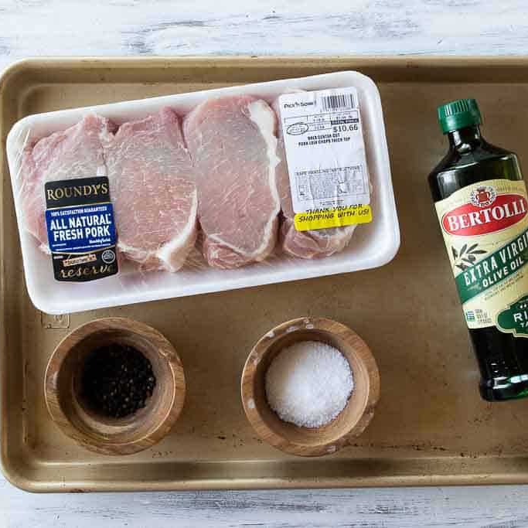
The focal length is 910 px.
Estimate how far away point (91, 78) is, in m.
0.713
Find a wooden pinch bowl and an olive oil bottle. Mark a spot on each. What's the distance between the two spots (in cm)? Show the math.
Wooden pinch bowl: pixel (102, 424), depth ≈ 69.2 cm
Olive oil bottle: pixel (494, 260), depth ≈ 67.1 cm
Difference in the image plane ≈ 31.9 cm
Depth difference = 69.2 - 67.1 = 2.1 cm
Total distance = sqrt(difference in the image plane^2 + depth difference^2) = sqrt(31.9^2 + 2.1^2) = 32.0 cm
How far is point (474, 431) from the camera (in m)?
0.715
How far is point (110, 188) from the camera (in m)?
0.682
